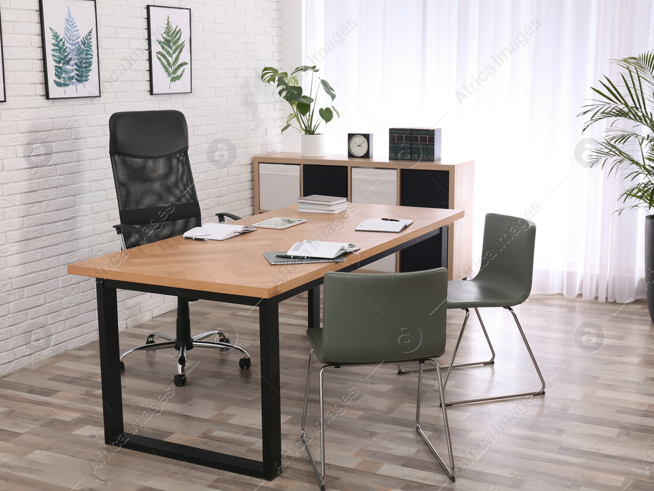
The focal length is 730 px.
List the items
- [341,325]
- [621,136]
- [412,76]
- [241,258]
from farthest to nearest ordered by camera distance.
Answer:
1. [412,76]
2. [621,136]
3. [241,258]
4. [341,325]

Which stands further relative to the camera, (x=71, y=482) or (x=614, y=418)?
(x=614, y=418)

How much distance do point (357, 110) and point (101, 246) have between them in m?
2.44

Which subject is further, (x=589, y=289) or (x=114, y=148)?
(x=589, y=289)

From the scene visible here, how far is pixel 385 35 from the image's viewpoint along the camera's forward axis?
559cm

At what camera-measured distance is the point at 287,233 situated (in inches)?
138

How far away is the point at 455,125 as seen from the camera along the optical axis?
547 cm

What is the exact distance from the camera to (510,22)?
16.8 feet

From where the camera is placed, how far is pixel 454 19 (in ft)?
17.5

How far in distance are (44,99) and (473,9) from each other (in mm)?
3030

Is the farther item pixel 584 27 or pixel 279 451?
pixel 584 27

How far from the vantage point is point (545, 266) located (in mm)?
5297

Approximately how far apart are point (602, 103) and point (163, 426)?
11.3ft

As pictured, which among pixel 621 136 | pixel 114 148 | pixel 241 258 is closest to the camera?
pixel 241 258

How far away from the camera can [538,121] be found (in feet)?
16.9

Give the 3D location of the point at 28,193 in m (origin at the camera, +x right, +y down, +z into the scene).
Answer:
(-1.56, -0.27, 3.81)

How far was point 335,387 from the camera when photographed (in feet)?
11.7

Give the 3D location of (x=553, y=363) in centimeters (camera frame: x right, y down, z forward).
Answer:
(119, 62, 386)

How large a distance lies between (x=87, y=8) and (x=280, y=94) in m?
1.75

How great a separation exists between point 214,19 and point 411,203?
6.21 ft

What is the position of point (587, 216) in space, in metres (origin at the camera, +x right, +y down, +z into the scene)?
(1.78, -0.19, 5.05)

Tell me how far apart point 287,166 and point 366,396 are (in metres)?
2.59

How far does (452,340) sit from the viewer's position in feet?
13.9
